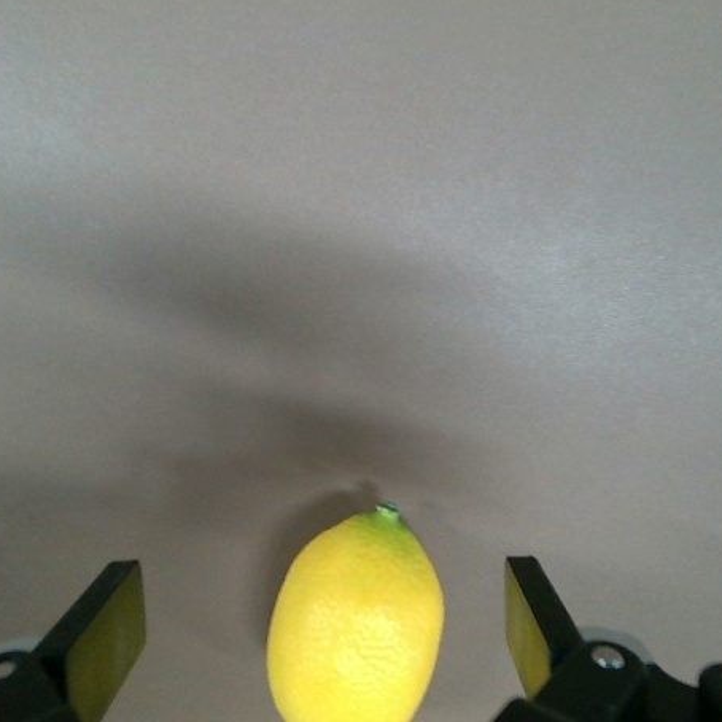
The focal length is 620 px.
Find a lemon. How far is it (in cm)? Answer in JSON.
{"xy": [357, 622], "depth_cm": 19.2}
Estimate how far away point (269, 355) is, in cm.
25.1
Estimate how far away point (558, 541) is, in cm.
24.8
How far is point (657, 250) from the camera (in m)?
0.234
